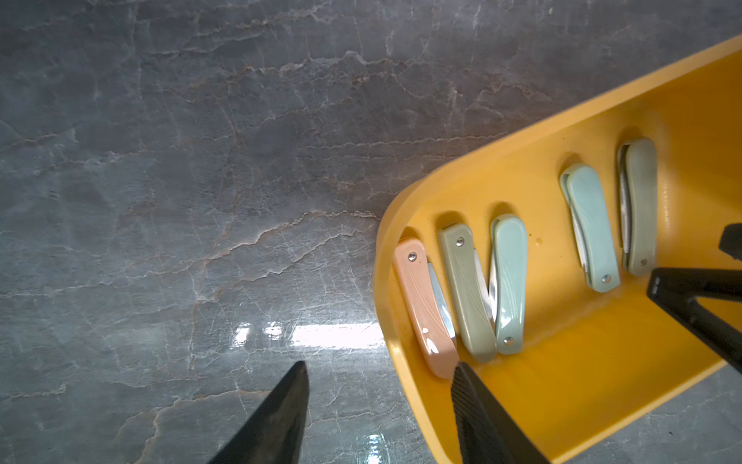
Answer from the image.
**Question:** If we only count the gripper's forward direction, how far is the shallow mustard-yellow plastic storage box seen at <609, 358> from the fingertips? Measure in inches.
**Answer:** 2.1 inches

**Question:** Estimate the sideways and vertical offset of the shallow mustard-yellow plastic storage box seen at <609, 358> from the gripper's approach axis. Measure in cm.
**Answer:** Right 15.4 centimetres, down 6.0 centimetres

